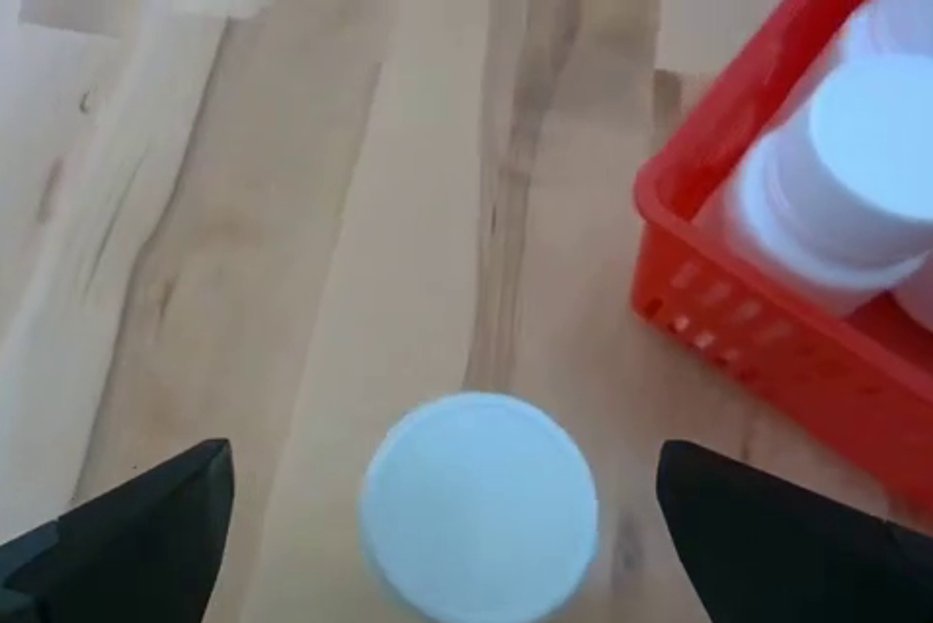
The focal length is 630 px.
Shift needed to aim at the white bottle @ (875, 178), excluding any forward motion? Answer in centimeters.
Answer:
right: 7, up: 5
How much left-right adjustment before the fingers are lined up with the red basket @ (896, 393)? Answer in centimeters.
Answer:
right: 9
Vertically, in the tool's frame, how far is it from the tool tip's line to the red basket? Answer in centimeters.
Answer:
up: 1
